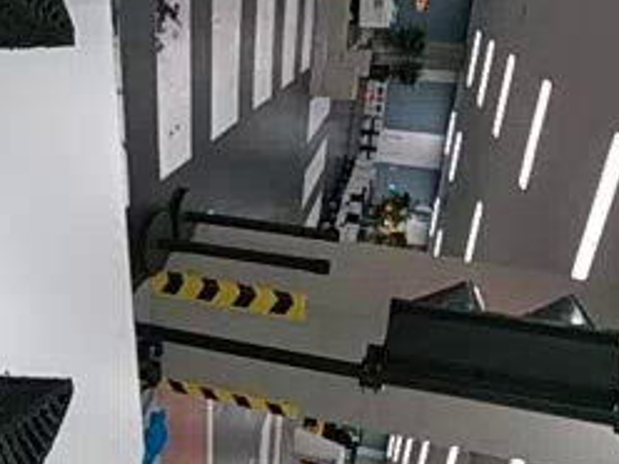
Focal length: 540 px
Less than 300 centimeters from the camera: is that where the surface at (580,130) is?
no
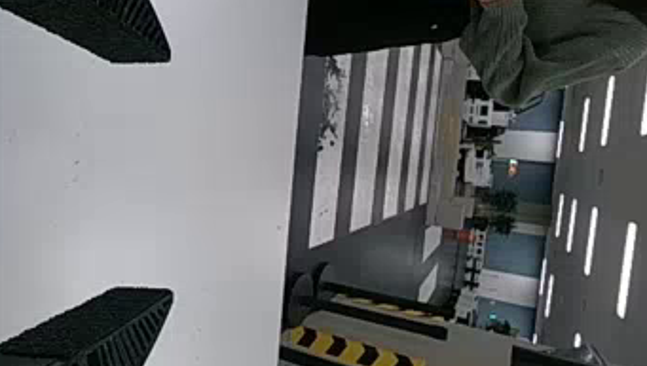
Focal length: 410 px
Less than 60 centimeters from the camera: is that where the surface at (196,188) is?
yes
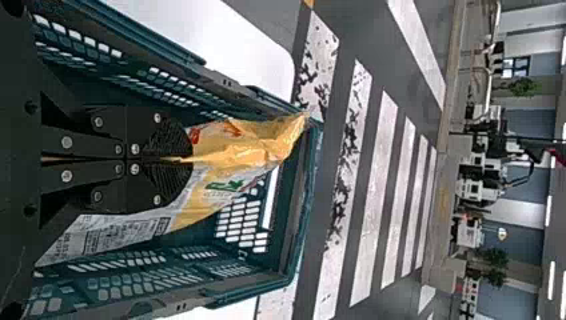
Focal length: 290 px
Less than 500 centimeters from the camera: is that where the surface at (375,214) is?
yes
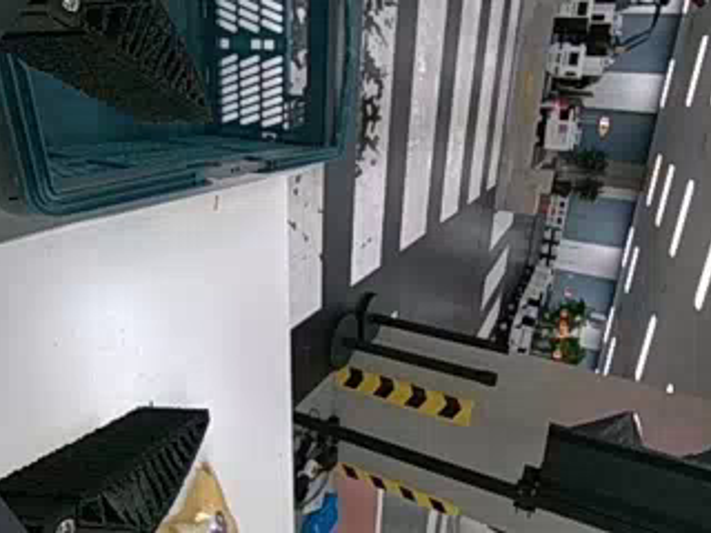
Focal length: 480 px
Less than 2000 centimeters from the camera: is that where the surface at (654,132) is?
yes
